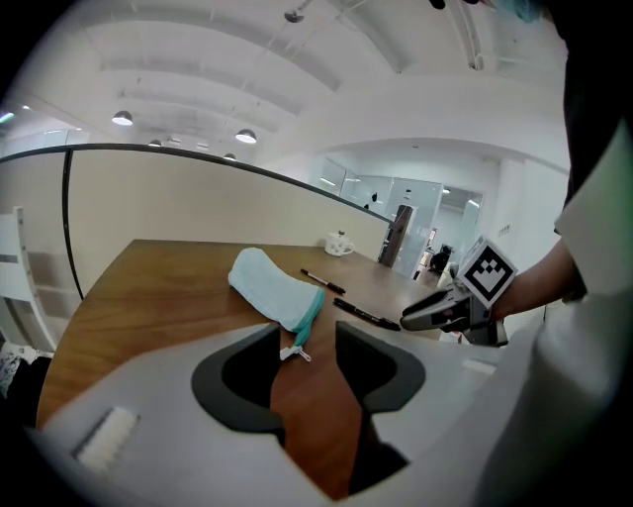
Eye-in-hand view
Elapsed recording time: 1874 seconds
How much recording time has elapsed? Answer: The elapsed recording time is 1874 seconds.
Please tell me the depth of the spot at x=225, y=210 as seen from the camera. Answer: 433 mm
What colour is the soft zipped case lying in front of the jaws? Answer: Light blue with teal trim
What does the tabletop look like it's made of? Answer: Brown wood, or something wood-look
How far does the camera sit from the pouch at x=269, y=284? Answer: 245 mm
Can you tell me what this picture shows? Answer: A gripper's dark jaws reach over a table with a zipped pouch, two pens and a small white pot-like object, while a person on the right holds another gripper with a black-and-white marker cube in a bright office-like room.
